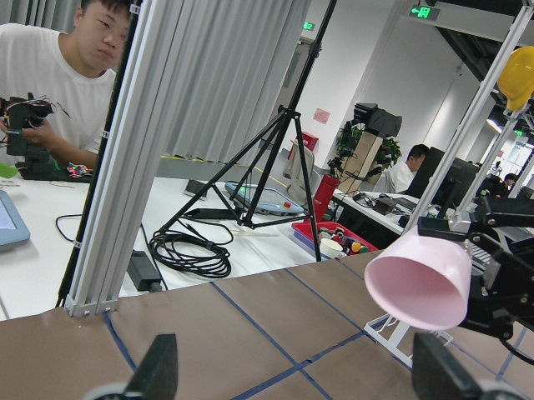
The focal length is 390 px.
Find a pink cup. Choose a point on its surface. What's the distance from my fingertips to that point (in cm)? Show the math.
Where the fingertips would meet: pixel (299, 340), depth ≈ 16.0 cm
Pink cup: pixel (418, 279), depth ≈ 37.6 cm
Forward = object depth - fingertip depth = 37.6 - 16.0 = 21.6 cm
Right of the fingertips ≈ 13.3 cm
Down from the fingertips ≈ 1.8 cm
Distance = √(forward² + right² + down²) = √(21.6² + 13.3² + 1.8²) = 25.4 cm
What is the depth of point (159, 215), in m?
1.14
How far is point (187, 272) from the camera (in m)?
0.91
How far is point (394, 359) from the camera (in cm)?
76.5
